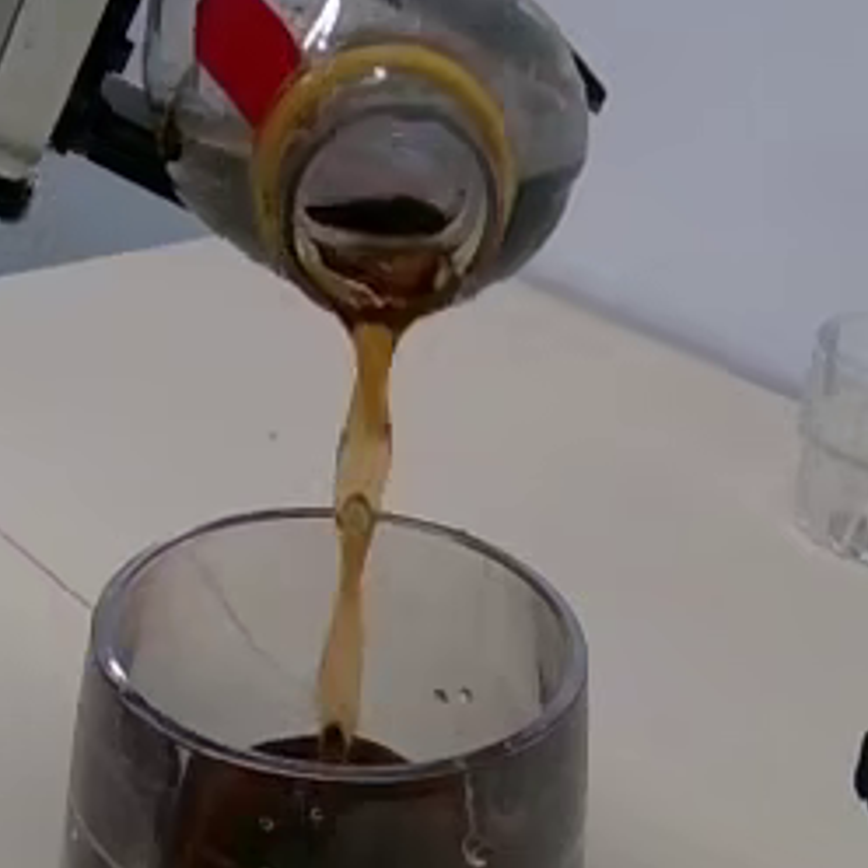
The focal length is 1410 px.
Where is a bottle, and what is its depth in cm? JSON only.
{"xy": [369, 103], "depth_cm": 13.5}
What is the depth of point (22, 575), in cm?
49.5
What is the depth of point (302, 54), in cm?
13.6
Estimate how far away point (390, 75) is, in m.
0.13
